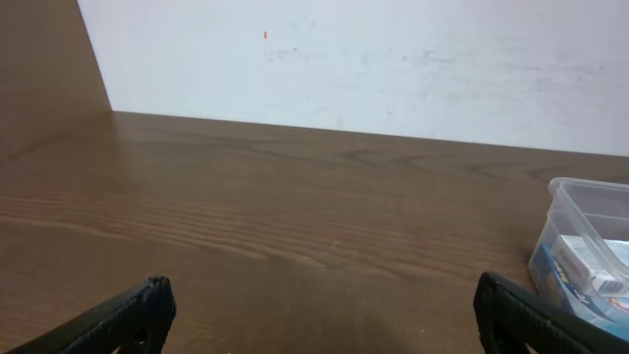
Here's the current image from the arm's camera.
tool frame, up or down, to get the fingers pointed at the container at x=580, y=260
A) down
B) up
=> A
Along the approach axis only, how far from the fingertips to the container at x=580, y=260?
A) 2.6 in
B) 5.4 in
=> B
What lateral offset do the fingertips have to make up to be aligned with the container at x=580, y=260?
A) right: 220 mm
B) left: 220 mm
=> A
